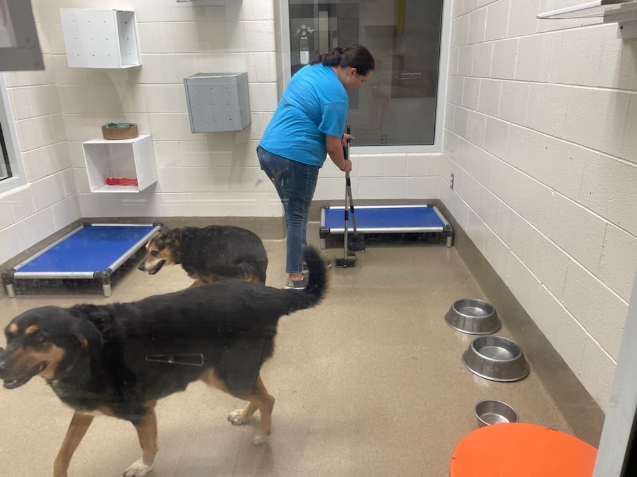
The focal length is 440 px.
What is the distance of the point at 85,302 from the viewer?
1163mm

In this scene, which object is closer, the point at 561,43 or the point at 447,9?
the point at 561,43

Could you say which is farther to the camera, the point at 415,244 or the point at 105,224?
the point at 415,244

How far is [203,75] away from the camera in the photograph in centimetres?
154

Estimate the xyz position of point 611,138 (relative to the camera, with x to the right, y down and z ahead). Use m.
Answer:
(0.80, -0.27, 1.20)

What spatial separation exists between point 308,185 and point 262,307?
2.01ft

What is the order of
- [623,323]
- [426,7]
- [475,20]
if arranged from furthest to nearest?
1. [426,7]
2. [475,20]
3. [623,323]

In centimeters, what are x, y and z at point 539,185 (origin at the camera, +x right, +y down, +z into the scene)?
(82, -20, 162)

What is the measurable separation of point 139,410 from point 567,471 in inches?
43.6

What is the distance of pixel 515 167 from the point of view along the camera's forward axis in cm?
183

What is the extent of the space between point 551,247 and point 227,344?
114cm

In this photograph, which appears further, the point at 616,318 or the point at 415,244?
the point at 415,244

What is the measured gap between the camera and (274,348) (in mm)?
1456

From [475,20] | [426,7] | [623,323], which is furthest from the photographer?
[426,7]

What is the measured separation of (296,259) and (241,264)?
186 mm

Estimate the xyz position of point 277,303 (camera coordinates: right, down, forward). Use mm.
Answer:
(-121, 192, 1296)

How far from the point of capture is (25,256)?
1.29m

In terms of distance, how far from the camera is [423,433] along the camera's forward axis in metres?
1.40

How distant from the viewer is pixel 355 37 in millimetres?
2279

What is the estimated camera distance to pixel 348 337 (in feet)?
6.06

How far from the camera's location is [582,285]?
1342 mm

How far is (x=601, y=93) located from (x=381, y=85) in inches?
66.9

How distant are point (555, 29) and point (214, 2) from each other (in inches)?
45.5
